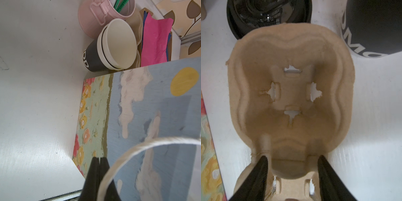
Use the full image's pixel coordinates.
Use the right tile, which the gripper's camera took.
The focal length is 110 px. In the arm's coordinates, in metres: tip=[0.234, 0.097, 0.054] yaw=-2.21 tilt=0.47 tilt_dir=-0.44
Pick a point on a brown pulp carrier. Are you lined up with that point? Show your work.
Brown pulp carrier: at (290, 97)
Going straight down, the gripper lands at: (294, 142)
Offset right in the picture ≈ -0.004 m
Offset up in the picture ≈ 0.052 m
Picture right, in the arm's axes = (cos(yaw), sin(yaw)) = (cos(-2.21), sin(-2.21)) = (-0.597, -0.803)
Picture up, in the arm's axes = (-sin(yaw), cos(yaw)) = (0.803, -0.597)
Move = offset right · picture right + offset up · picture up = -0.004 · (-0.597, -0.803) + 0.052 · (0.803, -0.597) = (0.044, -0.028) m
New position = tip + move = (0.234, 0.097) + (0.044, -0.028) = (0.278, 0.069) m
Length of the move = √(0.044² + (-0.028)²) = 0.052 m
Lined up (within 0.02 m)? 0.052 ≥ 0.02, so no
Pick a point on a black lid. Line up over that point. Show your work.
Black lid: at (267, 14)
Going straight down, the gripper lands at: (294, 142)
Offset right in the picture ≈ -0.025 m
Offset up in the picture ≈ 0.128 m
Picture right, in the arm's axes = (cos(yaw), sin(yaw)) = (cos(-2.21), sin(-2.21)) = (-0.597, -0.803)
Picture up, in the arm's axes = (-sin(yaw), cos(yaw)) = (0.803, -0.597)
Move = offset right · picture right + offset up · picture up = -0.025 · (-0.597, -0.803) + 0.128 · (0.803, -0.597) = (0.118, -0.056) m
New position = tip + move = (0.234, 0.097) + (0.118, -0.056) = (0.352, 0.041) m
Length of the move = √(0.118² + (-0.056)²) = 0.131 m
Lined up to begin with (within 0.02 m)? 0.131 ≥ 0.02, so no
